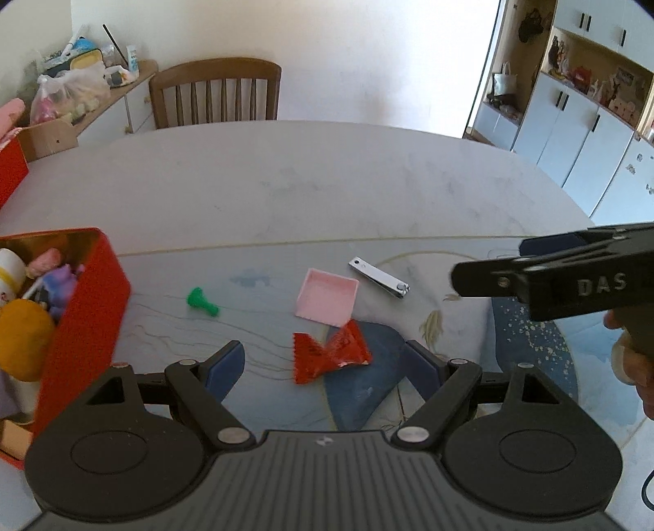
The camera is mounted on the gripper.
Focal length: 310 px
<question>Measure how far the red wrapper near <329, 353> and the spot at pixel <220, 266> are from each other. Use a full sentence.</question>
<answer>The actual distance between the red wrapper near <329, 353> and the spot at pixel <220, 266> is close to 4.9 in.</answer>
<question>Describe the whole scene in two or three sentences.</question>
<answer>A black gripper faces a pale, marble-look table holding a shiny red wrapped item, a pink square, a nail clipper and a small green object. A red box of assorted toys and other objects sits on the left, and part of another black gripper marked DAS, with a hand beside it, comes in from the right. Behind the table are a wooden chair, white cabinets and a plain white wall.</answer>
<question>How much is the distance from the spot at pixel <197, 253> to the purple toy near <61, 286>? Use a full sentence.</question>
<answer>The vector from the spot at pixel <197, 253> to the purple toy near <61, 286> has a length of 5.1 in.</answer>
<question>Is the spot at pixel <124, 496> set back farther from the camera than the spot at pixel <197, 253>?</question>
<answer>no</answer>
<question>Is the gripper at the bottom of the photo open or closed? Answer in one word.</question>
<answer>Open</answer>
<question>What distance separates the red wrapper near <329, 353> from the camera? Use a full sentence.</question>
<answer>The distance between the camera and the red wrapper near <329, 353> comes out to 7.6 in.</answer>
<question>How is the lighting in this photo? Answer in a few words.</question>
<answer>Bright and fairly even</answer>
